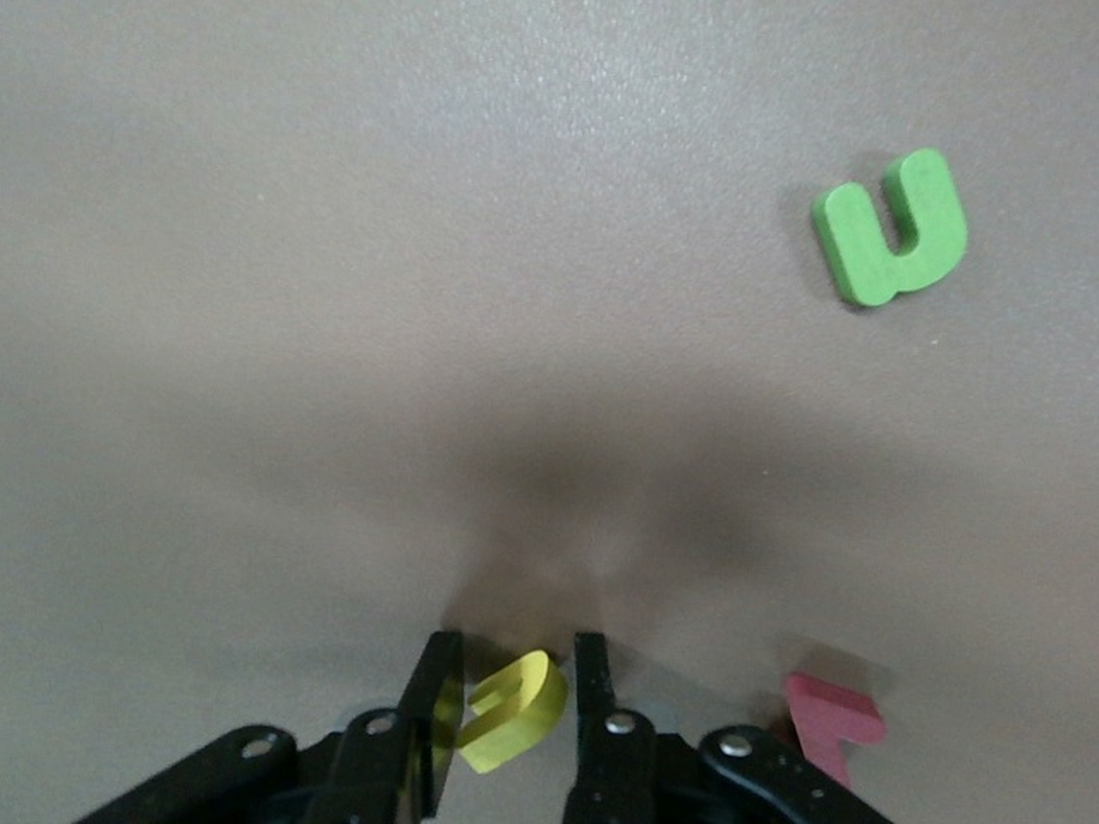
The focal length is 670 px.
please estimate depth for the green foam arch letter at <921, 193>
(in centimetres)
12.2 cm
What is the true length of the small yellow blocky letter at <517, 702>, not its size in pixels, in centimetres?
2.7 cm
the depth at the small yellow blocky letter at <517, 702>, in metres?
0.140 m
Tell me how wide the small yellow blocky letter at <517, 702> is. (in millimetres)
19 mm
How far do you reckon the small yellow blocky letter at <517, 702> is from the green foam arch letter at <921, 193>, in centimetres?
12.8 cm
